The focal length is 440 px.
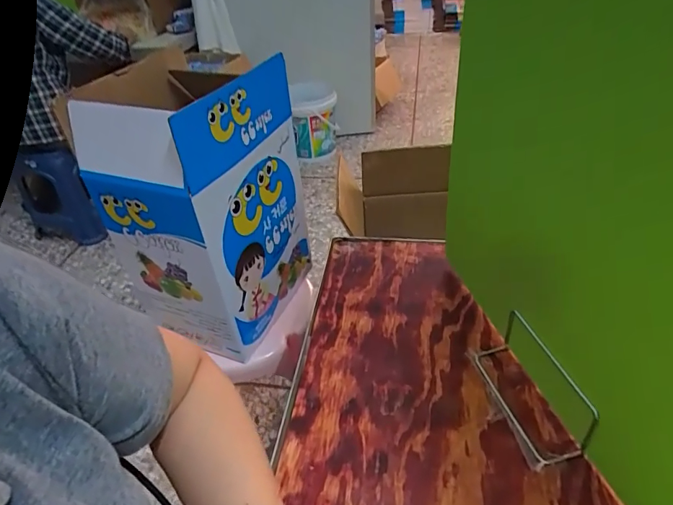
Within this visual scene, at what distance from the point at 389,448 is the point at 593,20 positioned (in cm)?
43.4

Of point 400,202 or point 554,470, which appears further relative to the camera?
point 400,202

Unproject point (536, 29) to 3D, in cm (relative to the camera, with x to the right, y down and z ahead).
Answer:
(9.0, -10.0, 20.0)

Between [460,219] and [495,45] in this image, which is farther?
[460,219]

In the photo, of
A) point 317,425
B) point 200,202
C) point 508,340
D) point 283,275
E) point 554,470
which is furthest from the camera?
point 283,275

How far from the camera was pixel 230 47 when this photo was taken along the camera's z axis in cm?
232.7

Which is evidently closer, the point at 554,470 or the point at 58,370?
the point at 58,370

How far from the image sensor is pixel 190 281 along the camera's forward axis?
0.75 m

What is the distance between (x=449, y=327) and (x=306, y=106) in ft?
6.16

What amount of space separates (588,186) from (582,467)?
289 mm

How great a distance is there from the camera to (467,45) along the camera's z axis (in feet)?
0.67

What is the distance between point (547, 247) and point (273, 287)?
1.708 feet

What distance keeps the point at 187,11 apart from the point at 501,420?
105.21 inches

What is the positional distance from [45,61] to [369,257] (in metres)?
1.74

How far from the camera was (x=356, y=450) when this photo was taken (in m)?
0.50

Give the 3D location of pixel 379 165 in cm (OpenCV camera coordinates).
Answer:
(10.1, -20.3, 103.7)

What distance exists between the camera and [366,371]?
22.71 inches

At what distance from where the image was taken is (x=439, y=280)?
27.51 inches

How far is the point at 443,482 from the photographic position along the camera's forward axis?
0.46m

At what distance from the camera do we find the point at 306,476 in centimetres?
47.7

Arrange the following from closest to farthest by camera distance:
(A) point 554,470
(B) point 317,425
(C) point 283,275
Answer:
(A) point 554,470
(B) point 317,425
(C) point 283,275

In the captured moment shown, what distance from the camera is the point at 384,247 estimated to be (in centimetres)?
76.9

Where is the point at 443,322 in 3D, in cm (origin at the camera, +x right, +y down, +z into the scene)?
(15.2, 10.0, 63.0)
